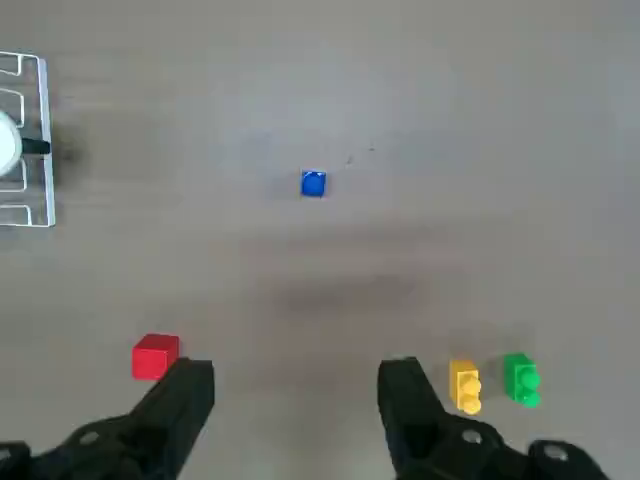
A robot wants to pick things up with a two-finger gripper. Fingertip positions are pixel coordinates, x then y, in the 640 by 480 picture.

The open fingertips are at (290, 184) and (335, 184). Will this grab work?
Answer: Yes

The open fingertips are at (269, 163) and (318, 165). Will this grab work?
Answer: No

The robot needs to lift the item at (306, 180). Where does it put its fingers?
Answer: [[294, 183], [331, 185]]

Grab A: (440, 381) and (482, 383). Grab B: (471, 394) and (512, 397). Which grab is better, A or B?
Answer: A

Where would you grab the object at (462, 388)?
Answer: [[443, 396], [482, 372]]

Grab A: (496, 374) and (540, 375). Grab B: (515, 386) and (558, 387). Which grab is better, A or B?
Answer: A

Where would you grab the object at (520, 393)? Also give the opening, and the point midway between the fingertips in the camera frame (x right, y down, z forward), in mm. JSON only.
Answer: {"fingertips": [[495, 375], [541, 386]], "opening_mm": 75, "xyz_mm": [297, 208, 583]}

